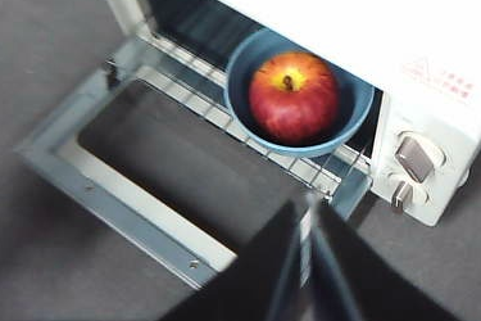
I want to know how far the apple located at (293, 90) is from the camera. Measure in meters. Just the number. 0.447
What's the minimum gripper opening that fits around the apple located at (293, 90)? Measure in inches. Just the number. 2.8
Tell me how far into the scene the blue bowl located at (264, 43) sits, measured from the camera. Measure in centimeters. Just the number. 47.0
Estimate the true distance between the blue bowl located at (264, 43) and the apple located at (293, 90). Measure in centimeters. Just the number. 5.1
